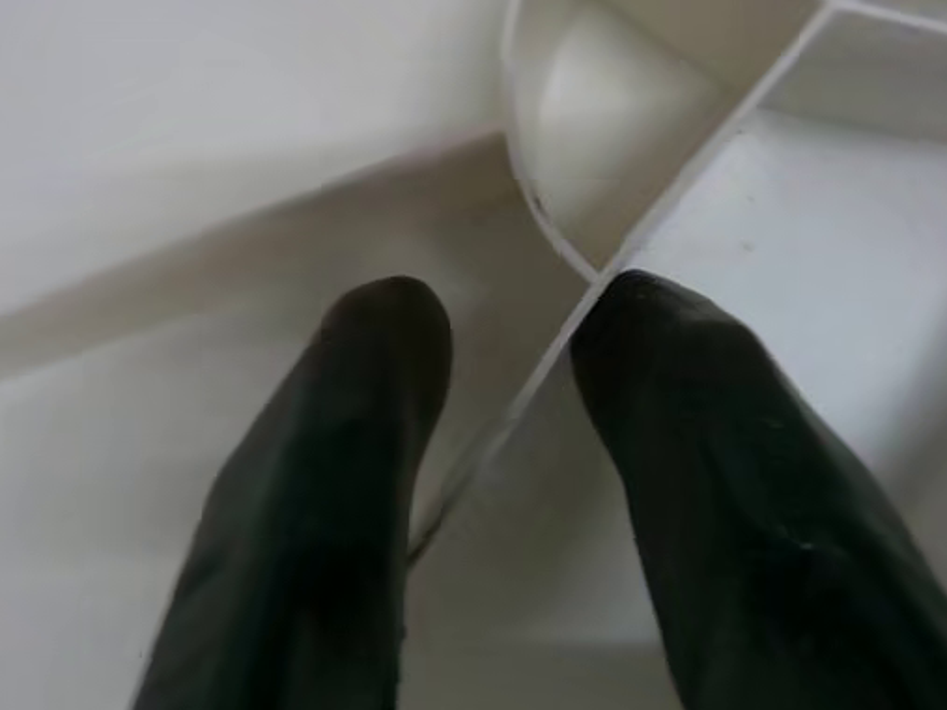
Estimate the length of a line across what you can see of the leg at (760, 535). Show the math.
True span: about 2.2 cm
Opposite edges: (656, 606), (862, 466)
Apparent span = sqrt((862 - 656)^2 + (606 - 466)^2) = 249 px
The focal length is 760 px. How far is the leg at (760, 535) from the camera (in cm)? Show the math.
Distance from the camera = focal length * true span / apparent span = 760 * 2.2 / 249 = 6.7 cm
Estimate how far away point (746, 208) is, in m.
0.11
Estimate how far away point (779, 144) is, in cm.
10.8
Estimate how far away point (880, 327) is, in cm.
10.3
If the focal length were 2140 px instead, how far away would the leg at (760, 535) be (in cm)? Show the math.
Distance from the camera = focal length * true span / apparent span = 2140 * 2.2 / 249 = 18.9 cm
